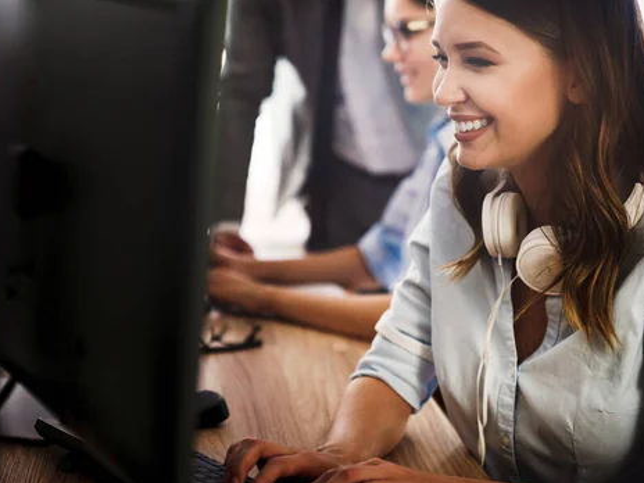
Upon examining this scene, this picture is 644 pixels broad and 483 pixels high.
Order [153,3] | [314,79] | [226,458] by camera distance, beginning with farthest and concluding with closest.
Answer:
[314,79] > [226,458] > [153,3]

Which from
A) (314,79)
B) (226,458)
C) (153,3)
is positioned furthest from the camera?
(314,79)

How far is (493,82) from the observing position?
3.32ft

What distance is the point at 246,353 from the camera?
1428mm

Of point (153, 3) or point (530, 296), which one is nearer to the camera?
point (153, 3)

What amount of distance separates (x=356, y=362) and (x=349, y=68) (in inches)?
42.6

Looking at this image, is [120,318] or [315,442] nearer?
[120,318]

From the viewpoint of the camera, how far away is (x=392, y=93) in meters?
2.29

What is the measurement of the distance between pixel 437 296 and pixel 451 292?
2cm

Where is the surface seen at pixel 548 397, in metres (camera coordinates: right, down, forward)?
(0.25, 0.17, 1.05)

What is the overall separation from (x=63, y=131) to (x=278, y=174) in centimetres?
176

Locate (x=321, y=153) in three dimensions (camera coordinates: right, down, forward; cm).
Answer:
(0, -22, 240)

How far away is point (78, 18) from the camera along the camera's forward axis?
2.42ft

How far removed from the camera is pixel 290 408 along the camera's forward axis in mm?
1215

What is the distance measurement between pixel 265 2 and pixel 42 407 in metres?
1.38

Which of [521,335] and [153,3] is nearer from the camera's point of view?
[153,3]

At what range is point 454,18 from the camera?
102 centimetres

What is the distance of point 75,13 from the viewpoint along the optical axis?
742 millimetres

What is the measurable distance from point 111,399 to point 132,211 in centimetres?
16

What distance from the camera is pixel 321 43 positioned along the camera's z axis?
228cm

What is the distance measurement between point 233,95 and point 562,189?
4.11 feet

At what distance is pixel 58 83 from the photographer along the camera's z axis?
778 mm

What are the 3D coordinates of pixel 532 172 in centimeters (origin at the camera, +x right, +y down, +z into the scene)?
(24, -8, 108)
